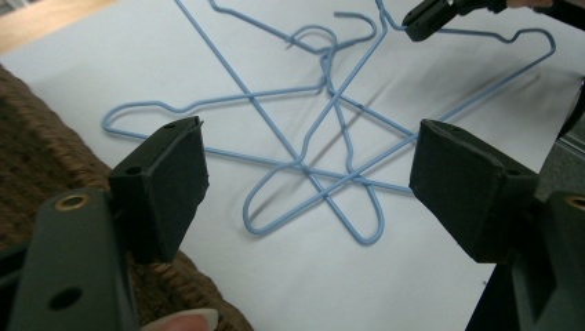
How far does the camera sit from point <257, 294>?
Roughly 22.0 centimetres from the viewpoint.
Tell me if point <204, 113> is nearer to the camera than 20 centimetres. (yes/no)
No.
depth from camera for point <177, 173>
The camera is 8.8 centimetres from point <177, 173>.
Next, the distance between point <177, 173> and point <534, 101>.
Just about 40.5 centimetres.
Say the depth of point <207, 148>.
Roughly 27.4 centimetres from the viewpoint.
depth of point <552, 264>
It's roughly 6.0 centimetres from the lens.
